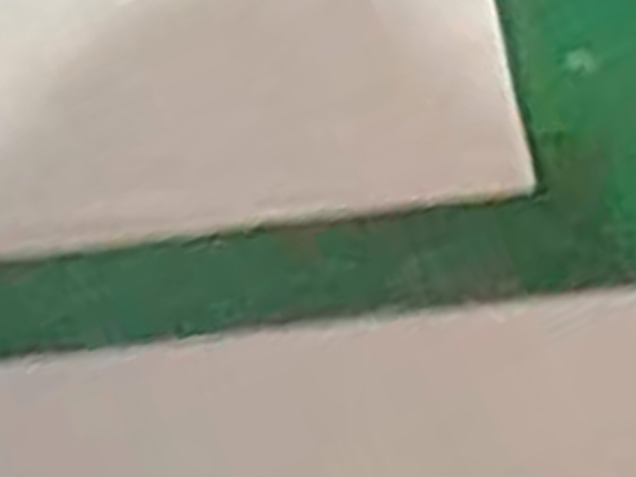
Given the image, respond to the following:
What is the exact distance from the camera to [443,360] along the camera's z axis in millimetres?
571

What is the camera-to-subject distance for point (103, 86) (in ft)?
2.143

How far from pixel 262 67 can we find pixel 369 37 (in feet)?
0.143

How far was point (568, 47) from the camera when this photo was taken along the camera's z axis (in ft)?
2.141

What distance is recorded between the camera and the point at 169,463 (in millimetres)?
544

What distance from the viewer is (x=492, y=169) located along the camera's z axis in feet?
2.046

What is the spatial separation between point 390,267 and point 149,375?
0.102m

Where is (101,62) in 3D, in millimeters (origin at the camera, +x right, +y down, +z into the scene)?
(-86, -70, 658)

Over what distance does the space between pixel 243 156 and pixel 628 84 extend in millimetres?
151

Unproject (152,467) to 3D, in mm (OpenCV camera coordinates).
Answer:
(-54, 74, 543)

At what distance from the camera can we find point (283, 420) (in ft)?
1.823

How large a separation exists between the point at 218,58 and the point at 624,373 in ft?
0.672

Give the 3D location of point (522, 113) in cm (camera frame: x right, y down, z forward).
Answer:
(7.8, -4.8, 63.5)

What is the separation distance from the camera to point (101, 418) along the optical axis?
546 millimetres

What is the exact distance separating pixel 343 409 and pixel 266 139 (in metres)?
0.126

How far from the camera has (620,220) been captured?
23.78 inches

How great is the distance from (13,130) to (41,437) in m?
0.154

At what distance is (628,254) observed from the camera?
1.957 feet
